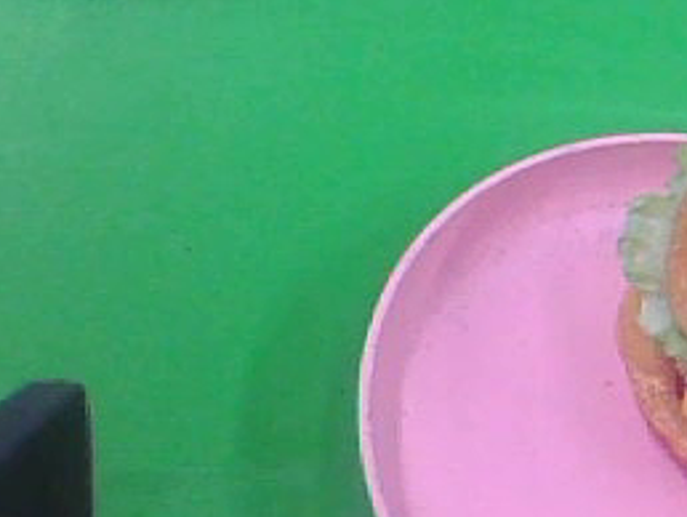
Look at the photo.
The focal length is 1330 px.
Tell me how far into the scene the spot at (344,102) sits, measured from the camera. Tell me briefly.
The spot at (344,102) sits about 482 mm away.
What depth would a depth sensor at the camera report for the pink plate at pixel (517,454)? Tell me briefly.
391 mm, roughly.
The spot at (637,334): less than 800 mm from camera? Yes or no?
Yes
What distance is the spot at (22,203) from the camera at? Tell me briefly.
459 mm or so.
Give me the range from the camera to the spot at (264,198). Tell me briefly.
456 mm, roughly.
